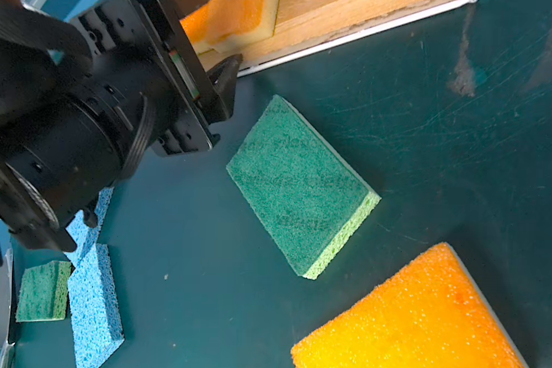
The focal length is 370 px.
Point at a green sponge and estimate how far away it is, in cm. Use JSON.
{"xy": [312, 201], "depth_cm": 24.7}
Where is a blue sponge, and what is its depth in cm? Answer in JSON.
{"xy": [91, 286], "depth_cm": 42.9}
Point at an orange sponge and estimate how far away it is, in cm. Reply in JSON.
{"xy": [418, 355], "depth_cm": 19.1}
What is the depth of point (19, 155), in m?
0.172
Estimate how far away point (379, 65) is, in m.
0.255
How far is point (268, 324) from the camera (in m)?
0.279
